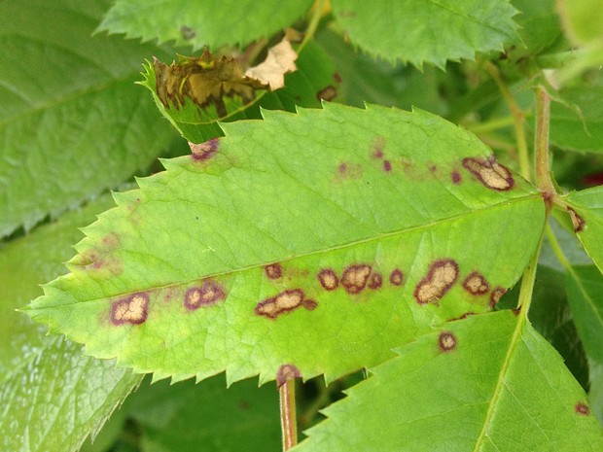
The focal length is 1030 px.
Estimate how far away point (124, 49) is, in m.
0.135
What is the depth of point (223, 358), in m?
0.098
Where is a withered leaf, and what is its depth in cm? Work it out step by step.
Position in the image: (203, 82)
Edges: (156, 79), (267, 85)
Size in pixels = √((267 - 156)² + (85 - 79)²) = 111 px
Real size ≈ 1.2 cm
Distance = focal length × real size / size in pixels = 1030 × 1.2 / 111 = 11.1 cm
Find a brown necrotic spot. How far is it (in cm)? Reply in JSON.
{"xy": [283, 303], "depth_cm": 9.9}
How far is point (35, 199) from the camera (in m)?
0.127
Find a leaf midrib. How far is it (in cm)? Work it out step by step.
Position in the image: (316, 251)
Edges: (32, 309), (538, 196)
Size in pixels = √((538 - 32)² + (309 - 196)²) = 518 px
Real size ≈ 5.2 cm
Distance = focal length × real size / size in pixels = 1030 × 5.2 / 518 = 10.3 cm
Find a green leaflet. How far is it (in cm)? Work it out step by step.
Position in the image: (298, 248)
Edges: (33, 306), (535, 193)
Size in pixels = √((535 - 33)² + (306 - 193)²) = 515 px
Real size ≈ 5.0 cm
Distance = focal length × real size / size in pixels = 1030 × 5.0 / 515 = 10.0 cm
